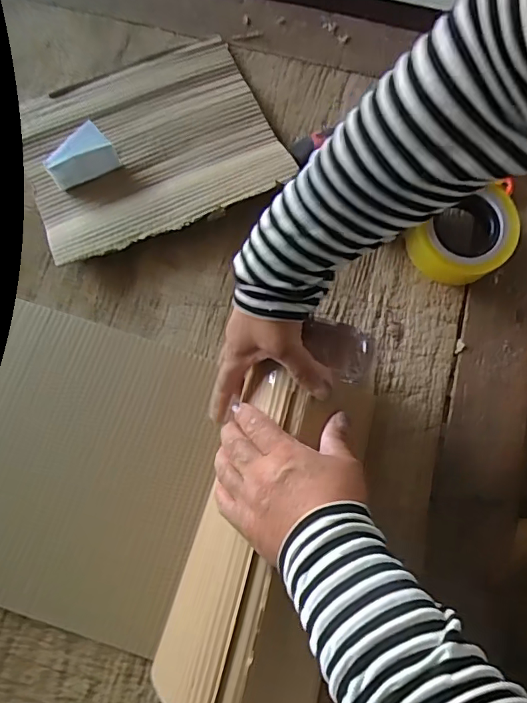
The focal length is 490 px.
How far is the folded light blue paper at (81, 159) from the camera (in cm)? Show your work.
Opposite edges: (52, 179), (109, 139)
Real span ≈ 8.0 cm
Span in the image = √((109 - 52)² + (179 - 139)²) = 70 px
Depth = focal length × real span / span in the image = 490 × 8.0 / 70 = 56.0 cm
